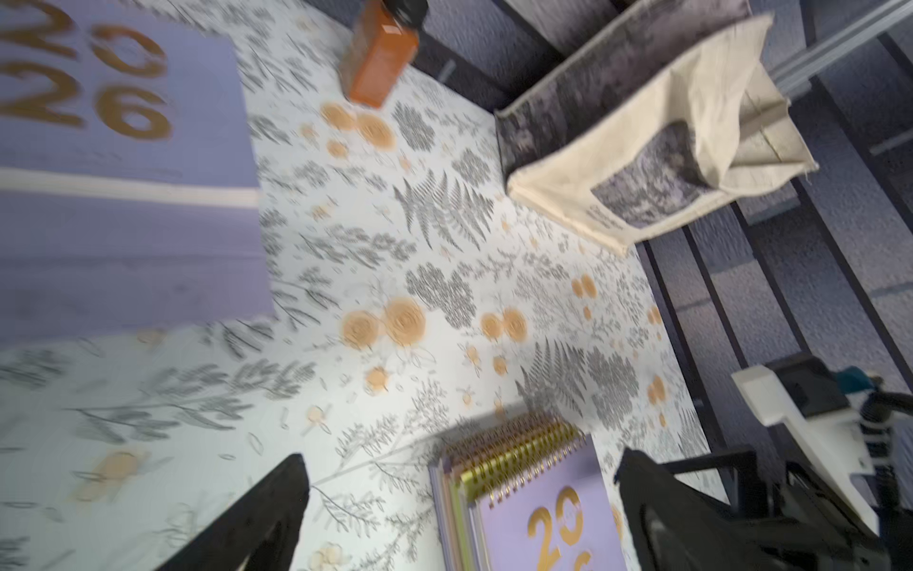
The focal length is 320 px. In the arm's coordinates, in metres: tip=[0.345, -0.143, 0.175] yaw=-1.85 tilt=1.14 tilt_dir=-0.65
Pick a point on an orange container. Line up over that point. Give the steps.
Orange container: pixel (382, 50)
Where the gripper would land: (306, 479)
Gap right in the image: about -0.032 m, after correcting for the viewing angle (in raw pixels, the point is right of the landing spot)
Gap up in the image: about 0.310 m
Image right, in the arm's axes = (cos(yaw), sin(yaw)) = (cos(-1.85), sin(-1.85)) = (-0.276, -0.961)
Image up, in the arm's axes = (-sin(yaw), cos(yaw)) = (0.961, -0.276)
Move = gap right * image right + gap up * image up = -0.032 * (-0.276, -0.961) + 0.310 * (0.961, -0.276) = (0.307, -0.055) m
Goal = tip + move = (0.345, -0.143) + (0.307, -0.055) = (0.652, -0.198) m
Length of the move = sqrt(0.307^2 + (-0.055)^2) = 0.312 m
Already lined up (within 0.02 m)? 0.312 >= 0.02, so no
